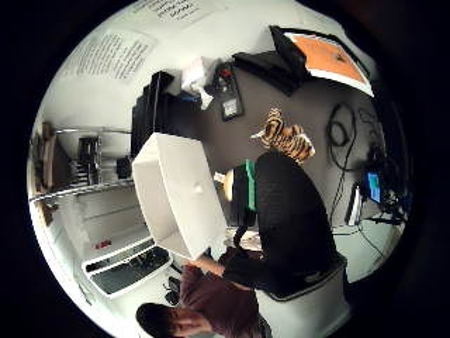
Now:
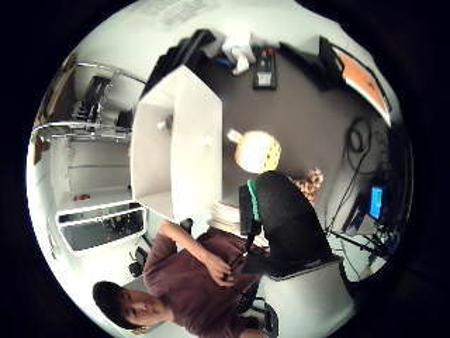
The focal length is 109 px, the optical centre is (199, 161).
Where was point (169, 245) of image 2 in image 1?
[195, 271]
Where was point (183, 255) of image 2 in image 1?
[209, 276]
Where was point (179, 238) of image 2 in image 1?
[202, 264]
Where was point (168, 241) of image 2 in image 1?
[193, 268]
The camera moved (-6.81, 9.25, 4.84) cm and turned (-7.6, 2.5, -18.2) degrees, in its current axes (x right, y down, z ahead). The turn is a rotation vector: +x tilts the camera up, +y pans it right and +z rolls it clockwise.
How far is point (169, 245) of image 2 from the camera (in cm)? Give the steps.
Same point in image 1: (195, 271)
Lens distortion: too large to triangulate
Depth by eye ≈ 42.8 cm
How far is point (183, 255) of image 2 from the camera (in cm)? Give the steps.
Same point in image 1: (209, 276)
Lens distortion: too large to triangulate
Depth by eye ≈ 37.9 cm
